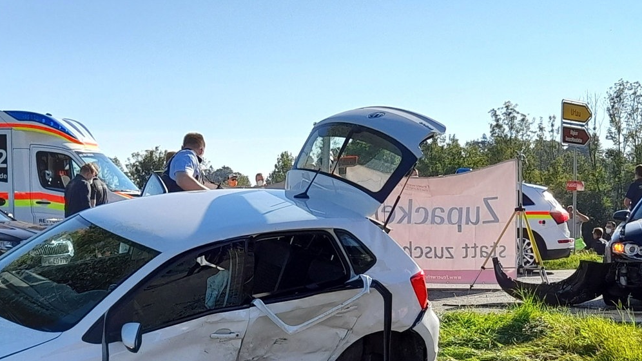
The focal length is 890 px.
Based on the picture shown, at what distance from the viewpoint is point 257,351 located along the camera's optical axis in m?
5.46

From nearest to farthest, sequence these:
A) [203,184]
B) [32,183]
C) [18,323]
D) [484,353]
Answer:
1. [18,323]
2. [484,353]
3. [203,184]
4. [32,183]

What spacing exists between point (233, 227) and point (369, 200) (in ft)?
4.41

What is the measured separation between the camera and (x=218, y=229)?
216 inches

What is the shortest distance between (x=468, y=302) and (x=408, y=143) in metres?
5.29

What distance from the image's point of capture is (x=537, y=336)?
24.9 feet

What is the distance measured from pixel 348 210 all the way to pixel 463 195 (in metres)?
7.17

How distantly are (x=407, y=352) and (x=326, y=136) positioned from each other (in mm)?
1802

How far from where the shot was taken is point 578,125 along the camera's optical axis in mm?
14757

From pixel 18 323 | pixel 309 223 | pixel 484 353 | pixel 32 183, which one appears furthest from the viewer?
pixel 32 183

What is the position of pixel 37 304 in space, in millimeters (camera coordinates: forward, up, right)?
(5177, -721, -1640)

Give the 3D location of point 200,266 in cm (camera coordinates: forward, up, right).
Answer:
(531, -51, -72)

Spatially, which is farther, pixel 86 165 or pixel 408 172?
pixel 86 165

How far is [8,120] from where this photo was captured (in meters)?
17.0

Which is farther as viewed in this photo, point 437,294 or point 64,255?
point 437,294

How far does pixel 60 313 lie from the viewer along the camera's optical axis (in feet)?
16.3

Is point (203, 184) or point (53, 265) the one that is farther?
point (203, 184)

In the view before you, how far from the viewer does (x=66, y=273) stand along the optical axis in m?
5.52

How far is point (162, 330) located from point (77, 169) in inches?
493

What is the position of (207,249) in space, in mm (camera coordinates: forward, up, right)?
(5349, -413, -680)

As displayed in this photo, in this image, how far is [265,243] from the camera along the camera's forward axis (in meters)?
5.62

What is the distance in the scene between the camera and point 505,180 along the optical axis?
13.2 metres

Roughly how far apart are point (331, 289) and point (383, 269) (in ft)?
1.55
